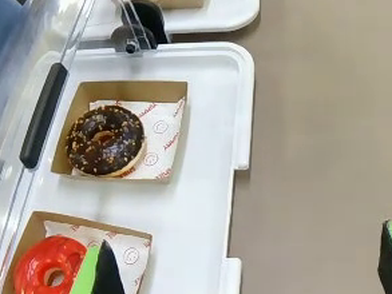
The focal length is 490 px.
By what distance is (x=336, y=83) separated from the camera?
22.47 inches

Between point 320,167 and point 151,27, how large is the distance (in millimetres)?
280

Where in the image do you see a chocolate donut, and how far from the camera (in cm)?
[106, 140], 54.7 cm

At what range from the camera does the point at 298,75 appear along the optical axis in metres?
0.587

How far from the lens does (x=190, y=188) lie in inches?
20.66

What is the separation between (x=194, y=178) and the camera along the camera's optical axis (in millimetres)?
530

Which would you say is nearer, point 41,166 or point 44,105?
point 44,105

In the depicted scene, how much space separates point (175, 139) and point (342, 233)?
21.4 cm

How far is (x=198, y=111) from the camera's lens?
0.576 meters

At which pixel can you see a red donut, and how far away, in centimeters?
(48, 274), 46.5 centimeters

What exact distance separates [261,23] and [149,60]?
0.164m

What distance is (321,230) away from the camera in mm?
480

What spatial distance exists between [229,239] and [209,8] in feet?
1.118

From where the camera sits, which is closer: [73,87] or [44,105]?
[44,105]

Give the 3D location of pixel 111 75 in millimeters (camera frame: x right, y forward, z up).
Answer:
(-111, 625, 93)

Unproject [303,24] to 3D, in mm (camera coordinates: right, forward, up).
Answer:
(145, 630, 164)

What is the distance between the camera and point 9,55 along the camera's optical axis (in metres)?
0.439

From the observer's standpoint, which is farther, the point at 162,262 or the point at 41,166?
the point at 41,166

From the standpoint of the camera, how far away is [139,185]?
21.16 inches
